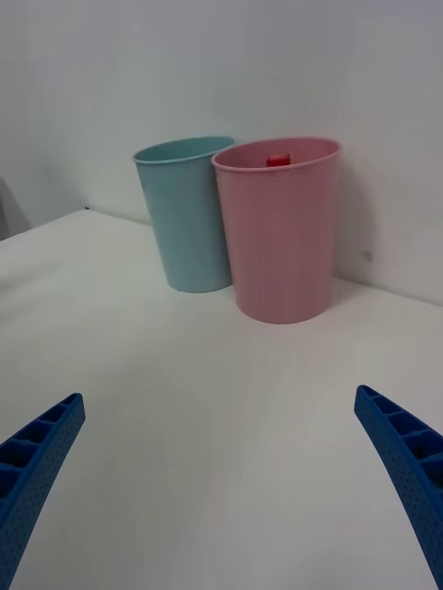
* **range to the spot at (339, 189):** 525mm.
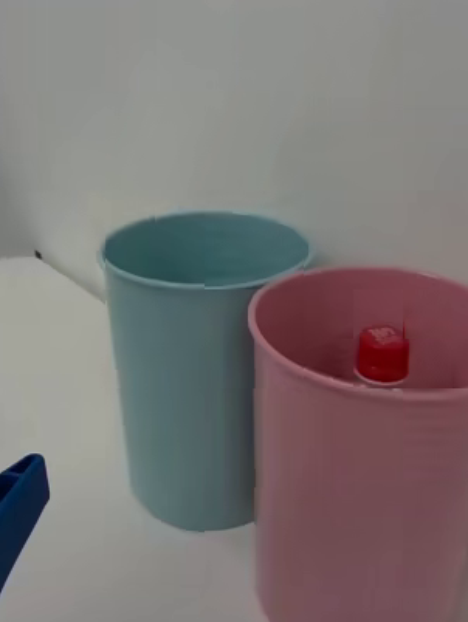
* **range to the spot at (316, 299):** 425mm.
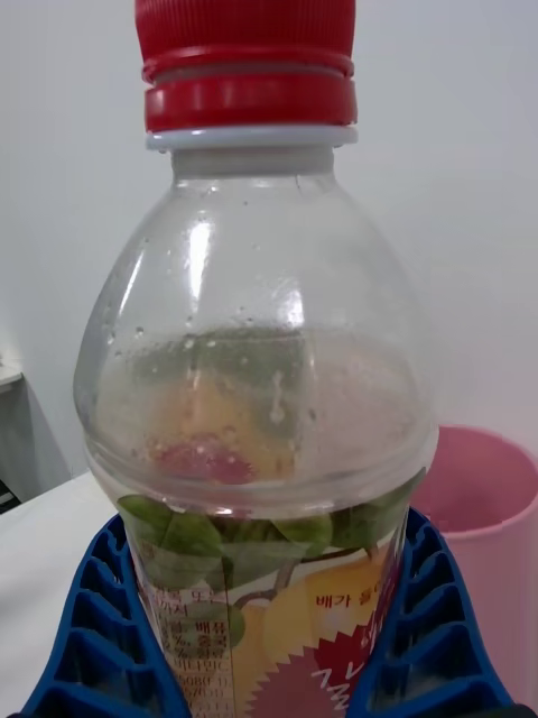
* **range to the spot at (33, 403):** 1366mm.
